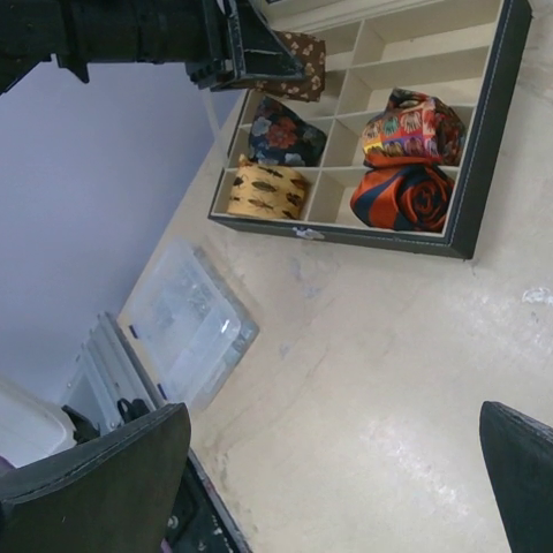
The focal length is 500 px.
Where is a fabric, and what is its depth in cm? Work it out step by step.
Location: (402, 195)
Endpoints: (358, 186), (449, 200)
Apparent span = √((449 − 358)² + (200 − 186)²) = 92 px
Real span ≈ 8.0 cm
Distance from the camera = focal length × real span ÷ apparent span = 500 × 8.0 ÷ 92 = 43.5 cm
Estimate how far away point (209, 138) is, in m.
0.762
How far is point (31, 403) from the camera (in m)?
0.481
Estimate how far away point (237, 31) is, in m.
0.440
